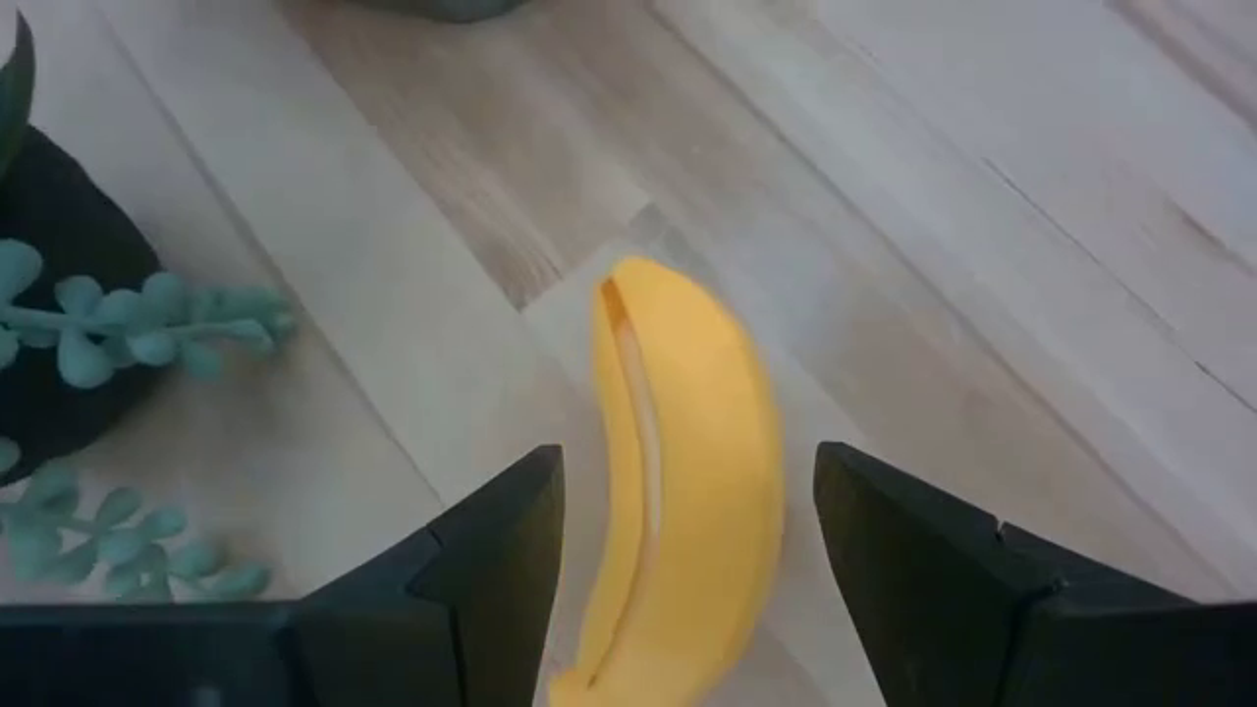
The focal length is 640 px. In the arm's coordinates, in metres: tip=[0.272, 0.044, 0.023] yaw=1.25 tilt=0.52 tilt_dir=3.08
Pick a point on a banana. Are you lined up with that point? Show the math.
Banana: pixel (676, 472)
Spot straight below the gripper: (695, 462)
Error right in the image ≈ -0.004 m
Error up in the image ≈ -0.001 m
Image right, in the arm's axes = (cos(yaw), sin(yaw)) = (cos(1.25), sin(1.25)) = (0.315, 0.949)
Image up, in the arm's axes = (-sin(yaw), cos(yaw)) = (-0.949, 0.315)
Move = error right * image right + error up * image up = -0.004 * (0.315, 0.949) + (-0.001) * (-0.949, 0.315) = (0.000, -0.004) m
Goal = tip + move = (0.272, 0.044) + (0.000, -0.004) = (0.272, 0.040) m
Length of the move = sqrt(0.000^2 + (-0.004)^2) = 0.004 m
Lined up (within 0.02 m)? 0.004 < 0.02, so yes
